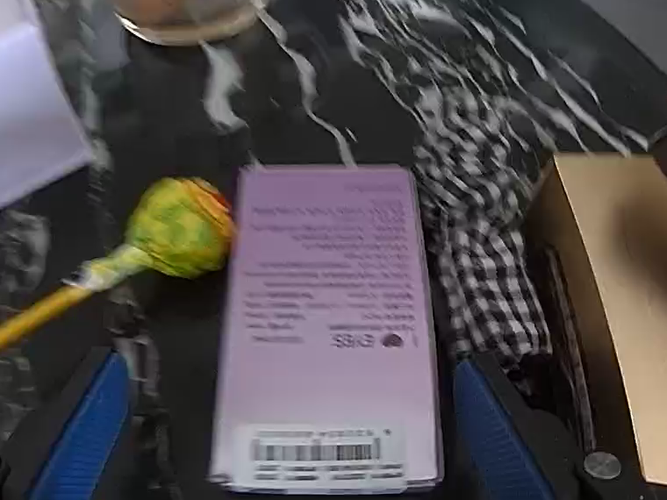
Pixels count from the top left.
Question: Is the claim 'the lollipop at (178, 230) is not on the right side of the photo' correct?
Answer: yes

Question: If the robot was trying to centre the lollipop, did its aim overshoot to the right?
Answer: yes

